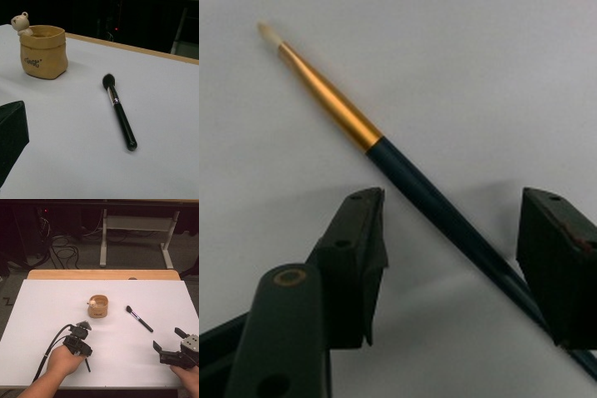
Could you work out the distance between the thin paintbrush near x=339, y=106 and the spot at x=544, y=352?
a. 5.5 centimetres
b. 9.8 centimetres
b
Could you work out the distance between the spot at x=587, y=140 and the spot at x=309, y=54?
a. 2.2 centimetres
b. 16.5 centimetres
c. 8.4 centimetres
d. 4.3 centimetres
c
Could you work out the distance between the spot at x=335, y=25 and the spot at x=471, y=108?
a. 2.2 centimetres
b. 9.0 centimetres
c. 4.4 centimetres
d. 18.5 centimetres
c
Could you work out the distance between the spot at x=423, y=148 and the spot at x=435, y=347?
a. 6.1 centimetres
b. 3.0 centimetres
a
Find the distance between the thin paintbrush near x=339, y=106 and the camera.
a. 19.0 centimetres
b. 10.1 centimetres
b
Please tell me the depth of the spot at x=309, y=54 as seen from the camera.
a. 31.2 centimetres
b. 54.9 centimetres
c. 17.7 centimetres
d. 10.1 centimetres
d
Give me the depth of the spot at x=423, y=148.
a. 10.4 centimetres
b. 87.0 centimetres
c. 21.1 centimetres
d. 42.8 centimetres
a
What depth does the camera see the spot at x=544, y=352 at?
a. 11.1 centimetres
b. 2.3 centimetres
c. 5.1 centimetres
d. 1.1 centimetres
a
